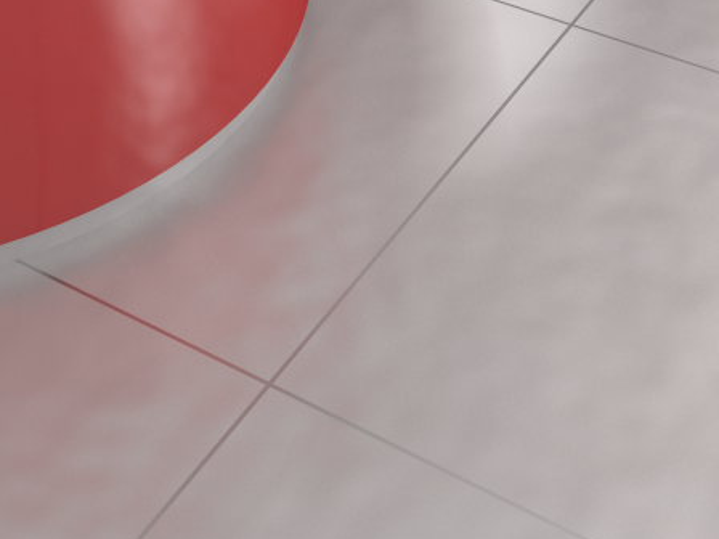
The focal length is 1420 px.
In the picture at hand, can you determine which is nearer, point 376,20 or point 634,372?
point 634,372

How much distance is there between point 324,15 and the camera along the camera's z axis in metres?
3.90

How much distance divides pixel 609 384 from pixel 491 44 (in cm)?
119

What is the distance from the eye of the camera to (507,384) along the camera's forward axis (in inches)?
117

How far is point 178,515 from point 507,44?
1.70 meters

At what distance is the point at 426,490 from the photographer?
110 inches

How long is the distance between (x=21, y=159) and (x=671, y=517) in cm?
148

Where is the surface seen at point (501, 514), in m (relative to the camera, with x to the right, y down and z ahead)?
(0.26, 0.46, 2.75)

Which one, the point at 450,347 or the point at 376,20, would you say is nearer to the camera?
the point at 450,347

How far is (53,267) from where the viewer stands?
3186 mm

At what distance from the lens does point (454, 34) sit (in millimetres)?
3843

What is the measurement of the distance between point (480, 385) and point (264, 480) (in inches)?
19.6

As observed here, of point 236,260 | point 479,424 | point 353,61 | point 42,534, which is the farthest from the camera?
point 353,61

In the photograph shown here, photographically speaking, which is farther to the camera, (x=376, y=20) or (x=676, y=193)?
(x=376, y=20)

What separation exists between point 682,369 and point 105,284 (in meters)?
1.25

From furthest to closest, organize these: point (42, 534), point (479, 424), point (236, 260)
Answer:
point (236, 260)
point (479, 424)
point (42, 534)

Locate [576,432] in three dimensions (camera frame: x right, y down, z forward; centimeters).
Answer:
(43, 32, 289)

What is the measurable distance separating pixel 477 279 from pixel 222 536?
0.85 metres

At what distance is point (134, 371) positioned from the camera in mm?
2976

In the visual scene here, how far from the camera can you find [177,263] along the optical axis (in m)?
3.20

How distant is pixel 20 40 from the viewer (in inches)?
109

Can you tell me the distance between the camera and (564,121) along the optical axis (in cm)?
359

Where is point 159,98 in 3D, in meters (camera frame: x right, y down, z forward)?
(-0.45, -0.38, 3.13)
